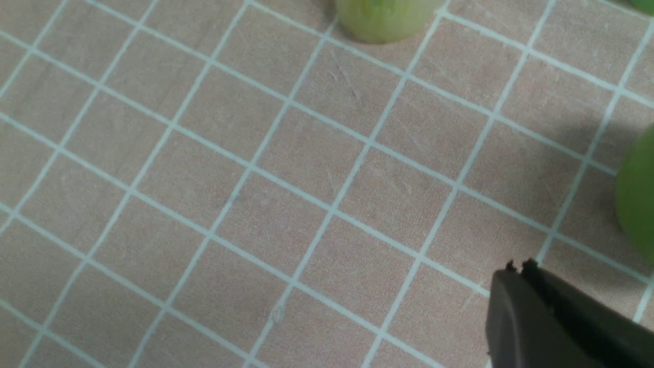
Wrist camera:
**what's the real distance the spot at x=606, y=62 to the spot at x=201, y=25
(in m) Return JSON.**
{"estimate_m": 0.214}

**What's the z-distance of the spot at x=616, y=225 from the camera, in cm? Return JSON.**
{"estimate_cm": 21.9}

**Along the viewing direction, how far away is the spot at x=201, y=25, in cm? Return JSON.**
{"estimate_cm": 25.8}

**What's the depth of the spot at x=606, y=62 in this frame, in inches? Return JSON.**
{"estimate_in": 9.3}

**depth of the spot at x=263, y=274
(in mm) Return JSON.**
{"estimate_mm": 227}

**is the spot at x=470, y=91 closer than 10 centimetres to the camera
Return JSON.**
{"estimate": false}

